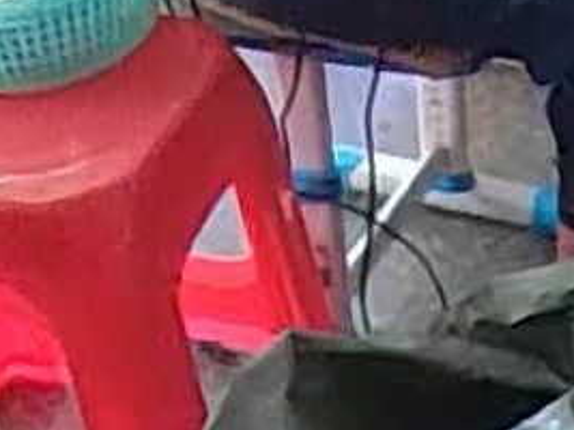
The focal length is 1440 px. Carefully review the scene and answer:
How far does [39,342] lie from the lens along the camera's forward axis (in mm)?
1015

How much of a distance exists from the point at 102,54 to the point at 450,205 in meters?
0.66

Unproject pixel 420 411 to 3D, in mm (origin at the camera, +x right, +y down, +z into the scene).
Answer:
(79, 116, 851)

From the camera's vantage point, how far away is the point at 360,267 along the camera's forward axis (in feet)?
4.91

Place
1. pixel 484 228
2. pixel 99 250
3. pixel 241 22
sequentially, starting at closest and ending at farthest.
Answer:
pixel 99 250 → pixel 241 22 → pixel 484 228

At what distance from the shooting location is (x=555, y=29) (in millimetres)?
1087

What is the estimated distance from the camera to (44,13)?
0.98m

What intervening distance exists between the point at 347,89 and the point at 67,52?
0.58 m

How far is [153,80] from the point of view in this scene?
104.8 cm

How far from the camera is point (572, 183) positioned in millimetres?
1184

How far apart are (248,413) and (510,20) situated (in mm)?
427

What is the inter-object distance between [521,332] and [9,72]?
0.40 meters

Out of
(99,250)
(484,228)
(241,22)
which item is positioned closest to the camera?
(99,250)

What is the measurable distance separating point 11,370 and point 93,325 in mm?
78

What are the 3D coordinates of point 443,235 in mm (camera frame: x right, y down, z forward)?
(179, 23, 1635)

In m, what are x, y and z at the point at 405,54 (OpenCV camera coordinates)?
(0.096, -0.130, 1.159)

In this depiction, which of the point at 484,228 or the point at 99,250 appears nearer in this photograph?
the point at 99,250

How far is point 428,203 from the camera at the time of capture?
63.30 inches

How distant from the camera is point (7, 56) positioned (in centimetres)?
100.2

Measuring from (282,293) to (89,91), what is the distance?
1.214 ft

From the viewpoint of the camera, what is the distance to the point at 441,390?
0.87 metres

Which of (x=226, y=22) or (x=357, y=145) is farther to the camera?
(x=357, y=145)
